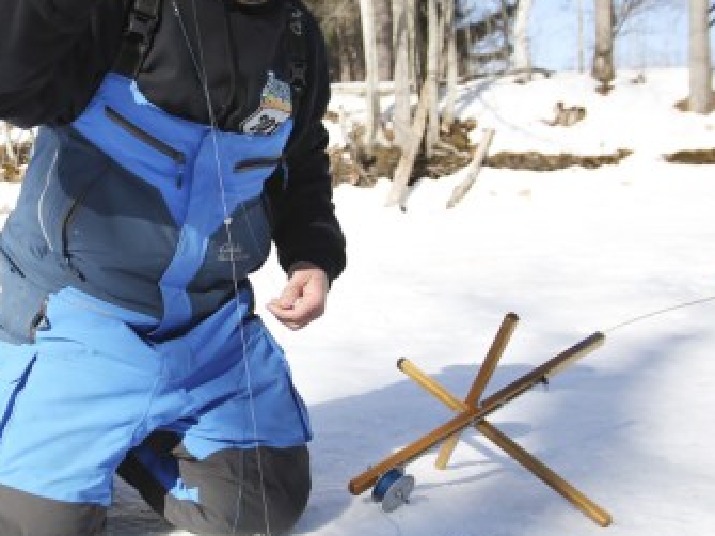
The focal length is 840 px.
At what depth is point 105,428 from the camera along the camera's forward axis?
1.94 metres

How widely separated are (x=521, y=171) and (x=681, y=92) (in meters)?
3.09

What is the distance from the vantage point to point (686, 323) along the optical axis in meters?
4.18

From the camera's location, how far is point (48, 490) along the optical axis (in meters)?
1.82

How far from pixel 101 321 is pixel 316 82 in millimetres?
924

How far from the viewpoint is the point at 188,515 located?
2.01 metres

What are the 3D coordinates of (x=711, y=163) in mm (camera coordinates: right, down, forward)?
(4197, -1236, 10630)

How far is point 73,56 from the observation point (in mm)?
1809

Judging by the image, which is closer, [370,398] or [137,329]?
[137,329]

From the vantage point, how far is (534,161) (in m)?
11.0

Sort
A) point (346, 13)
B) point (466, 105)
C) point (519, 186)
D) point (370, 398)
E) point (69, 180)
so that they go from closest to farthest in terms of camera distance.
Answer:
point (69, 180) < point (370, 398) < point (519, 186) < point (466, 105) < point (346, 13)

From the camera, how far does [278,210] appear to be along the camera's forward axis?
8.23ft

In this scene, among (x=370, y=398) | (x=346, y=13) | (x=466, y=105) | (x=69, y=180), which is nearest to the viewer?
(x=69, y=180)

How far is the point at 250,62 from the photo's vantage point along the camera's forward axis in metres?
2.04

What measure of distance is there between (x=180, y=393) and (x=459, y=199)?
8142 mm

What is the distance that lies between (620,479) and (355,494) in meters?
0.72

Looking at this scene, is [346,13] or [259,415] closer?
[259,415]

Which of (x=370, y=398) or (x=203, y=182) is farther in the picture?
(x=370, y=398)

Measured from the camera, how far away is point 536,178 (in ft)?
35.0

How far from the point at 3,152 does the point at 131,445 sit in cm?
1188

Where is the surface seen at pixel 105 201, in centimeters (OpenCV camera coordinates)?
(-59, -15, 192)

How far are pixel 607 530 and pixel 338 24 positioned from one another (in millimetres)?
15902

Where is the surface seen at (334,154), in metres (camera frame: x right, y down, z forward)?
(-0.34, -1.47, 11.12)
